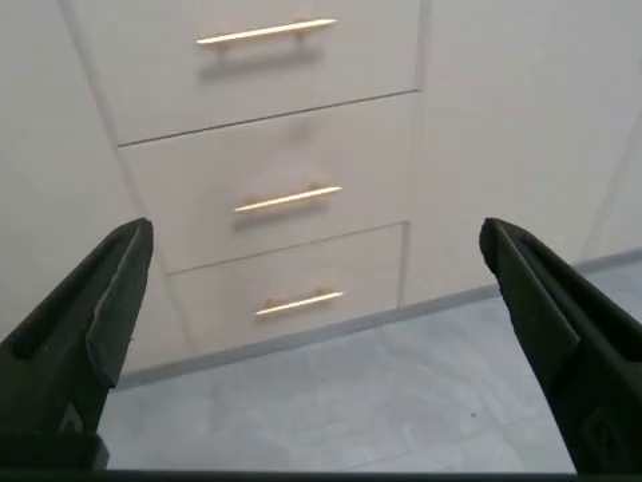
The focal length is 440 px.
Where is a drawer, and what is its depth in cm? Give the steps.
Position in the image: (179, 86)
Edge pixels: (94, 71), (415, 71)
Apparent span = 415 − 94 = 321 px
True span ≈ 40.8 cm
Depth = focal length × true span ÷ apparent span = 440 × 40.8 ÷ 321 = 55.9 cm
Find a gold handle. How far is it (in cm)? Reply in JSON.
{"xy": [305, 26], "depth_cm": 51.2}
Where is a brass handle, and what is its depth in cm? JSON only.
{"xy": [276, 307], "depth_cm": 81.7}
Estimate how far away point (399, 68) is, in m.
0.59
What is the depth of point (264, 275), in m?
0.76
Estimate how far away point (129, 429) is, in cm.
81.9
